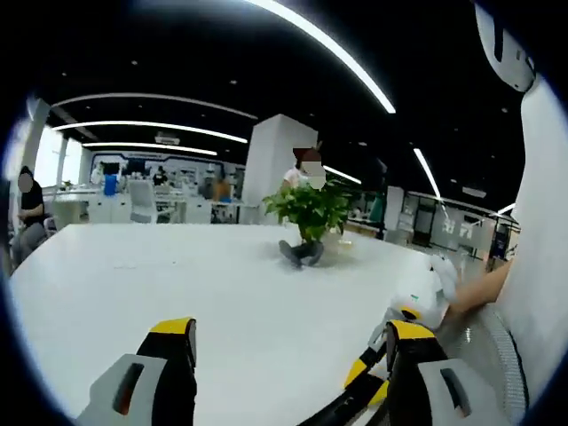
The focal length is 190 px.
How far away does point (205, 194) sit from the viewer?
278.4 cm

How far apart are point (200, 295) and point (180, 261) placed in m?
0.204

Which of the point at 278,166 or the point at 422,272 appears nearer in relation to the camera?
the point at 422,272

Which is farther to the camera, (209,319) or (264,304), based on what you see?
(264,304)

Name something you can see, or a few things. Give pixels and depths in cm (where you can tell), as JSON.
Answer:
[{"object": "potted plant", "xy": [308, 217], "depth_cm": 71.8}, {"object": "remote", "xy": [342, 410]}]

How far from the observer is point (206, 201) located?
2415 mm

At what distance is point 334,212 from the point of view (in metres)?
0.707

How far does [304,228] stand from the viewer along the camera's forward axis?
2.427 feet

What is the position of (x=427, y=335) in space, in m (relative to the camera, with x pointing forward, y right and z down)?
(0.070, 0.072, 0.058)

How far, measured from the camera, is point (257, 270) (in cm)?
57.4

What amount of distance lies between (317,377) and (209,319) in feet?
0.717

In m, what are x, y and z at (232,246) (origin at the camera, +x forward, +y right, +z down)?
(0.756, -0.256, 0.071)

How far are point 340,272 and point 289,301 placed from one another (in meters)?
0.298

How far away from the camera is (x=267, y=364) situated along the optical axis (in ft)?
0.750

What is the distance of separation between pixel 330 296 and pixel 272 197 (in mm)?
496

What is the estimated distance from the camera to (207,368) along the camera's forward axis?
0.190m

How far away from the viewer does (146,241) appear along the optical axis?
0.578 m

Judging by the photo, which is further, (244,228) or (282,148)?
(282,148)
